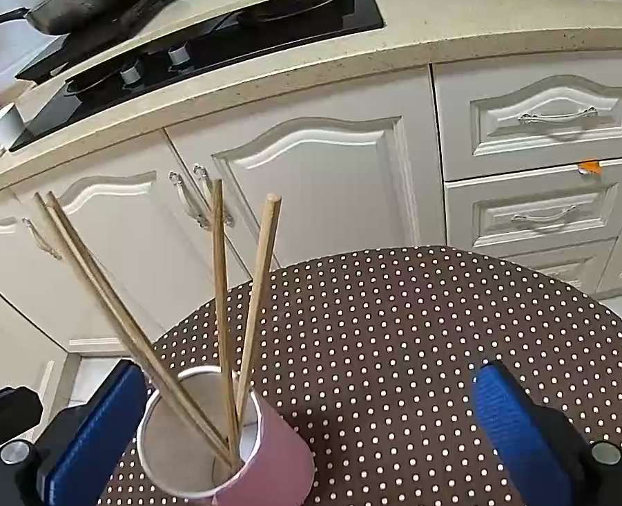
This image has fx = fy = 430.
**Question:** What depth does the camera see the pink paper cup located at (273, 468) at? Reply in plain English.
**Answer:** 21.2 centimetres or so.

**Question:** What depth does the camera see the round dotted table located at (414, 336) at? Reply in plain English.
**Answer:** 32.7 centimetres or so.

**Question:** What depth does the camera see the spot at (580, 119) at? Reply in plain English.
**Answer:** 54.4 centimetres or so.

